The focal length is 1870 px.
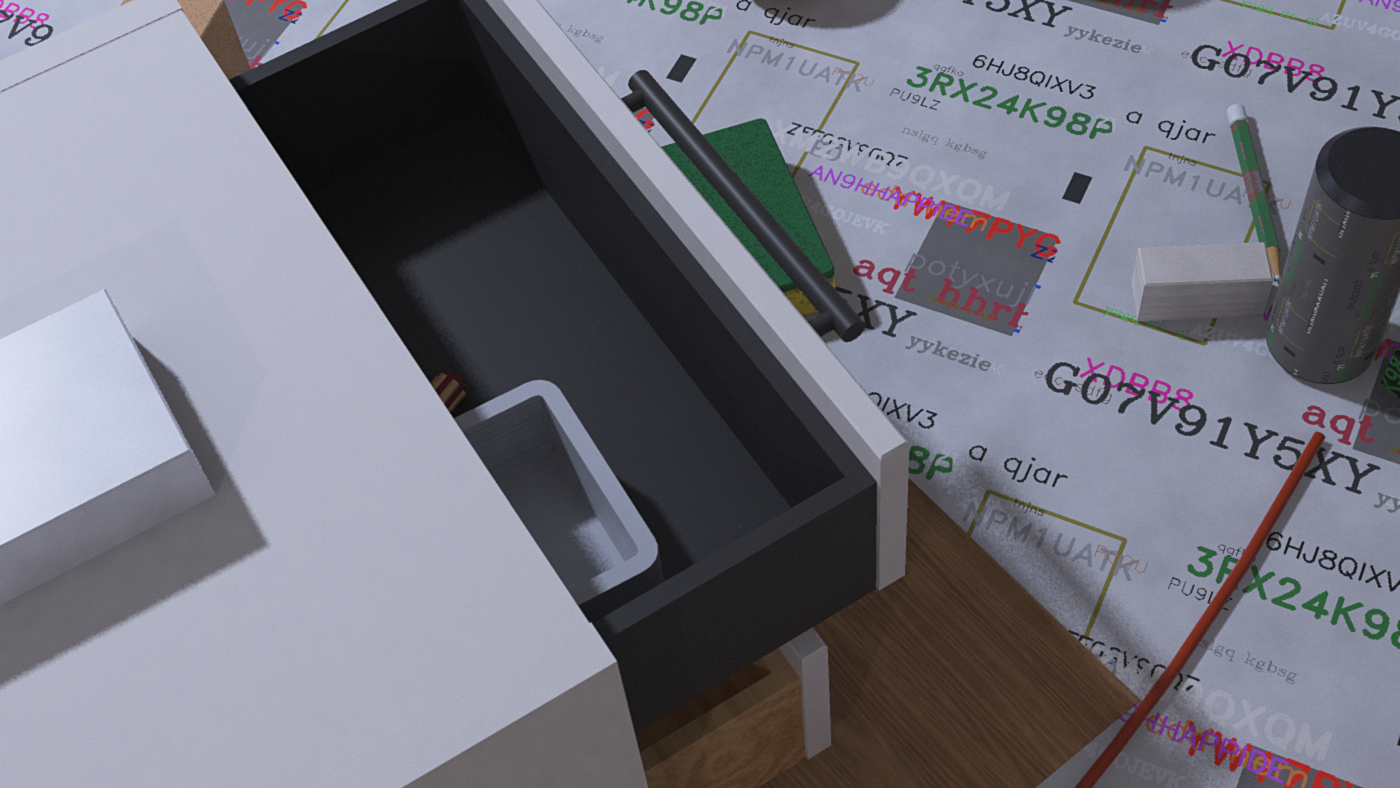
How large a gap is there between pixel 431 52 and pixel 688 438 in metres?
0.216

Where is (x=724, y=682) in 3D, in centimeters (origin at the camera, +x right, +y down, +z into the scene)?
(1.1, 12.7, 82.5)

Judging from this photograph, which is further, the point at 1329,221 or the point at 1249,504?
the point at 1249,504

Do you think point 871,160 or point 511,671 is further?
point 871,160

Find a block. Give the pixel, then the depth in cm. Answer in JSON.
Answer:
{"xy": [1201, 281], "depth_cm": 91.5}

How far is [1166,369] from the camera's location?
0.925 metres

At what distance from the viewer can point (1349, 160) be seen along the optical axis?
2.686 ft

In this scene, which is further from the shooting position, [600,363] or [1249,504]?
[1249,504]

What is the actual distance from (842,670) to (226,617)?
330 millimetres

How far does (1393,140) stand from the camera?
0.823m

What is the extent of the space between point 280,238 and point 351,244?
14.2 cm

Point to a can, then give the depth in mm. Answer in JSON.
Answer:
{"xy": [1341, 261], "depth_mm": 835}

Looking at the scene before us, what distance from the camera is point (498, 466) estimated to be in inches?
29.43

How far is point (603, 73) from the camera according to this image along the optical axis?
106.6 cm

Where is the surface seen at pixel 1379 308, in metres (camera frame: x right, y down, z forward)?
(0.313, -0.039, 0.861)

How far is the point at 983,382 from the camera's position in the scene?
3.046 ft

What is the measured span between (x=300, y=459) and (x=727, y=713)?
0.673 ft

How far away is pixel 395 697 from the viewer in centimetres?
58.1

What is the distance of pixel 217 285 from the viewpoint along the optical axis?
2.229 ft
